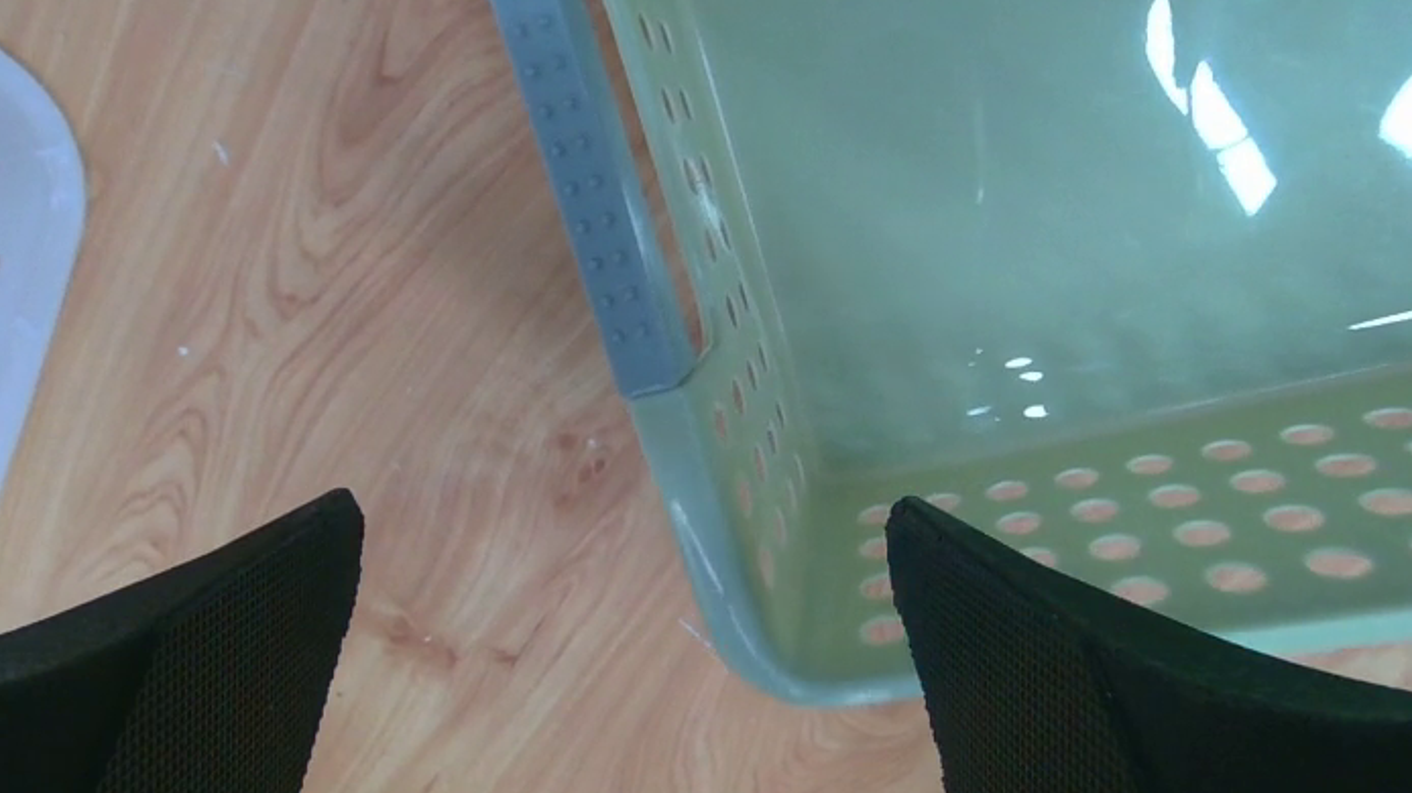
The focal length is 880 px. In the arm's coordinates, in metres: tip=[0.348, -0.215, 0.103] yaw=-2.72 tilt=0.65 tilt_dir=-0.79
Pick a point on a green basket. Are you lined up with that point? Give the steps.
Green basket: pixel (1056, 135)
Spot straight below the gripper: (715, 379)
Error right in the picture ~ 0.076 m
Error up in the picture ~ 0.065 m
Picture right, in the arm's axes = (cos(yaw), sin(yaw)) = (cos(-2.72), sin(-2.72)) = (-0.912, -0.409)
Picture up, in the arm's axes = (-sin(yaw), cos(yaw)) = (0.409, -0.912)
Move = error right * picture right + error up * picture up = 0.076 * (-0.912, -0.409) + 0.065 * (0.409, -0.912) = (-0.043, -0.090) m
New position = tip + move = (0.348, -0.215) + (-0.043, -0.090) = (0.305, -0.305) m
Distance to move = sqrt((-0.043)**2 + (-0.090)**2) = 0.100 m
Lined up (within 0.02 m)? 0.100 >= 0.02, so no
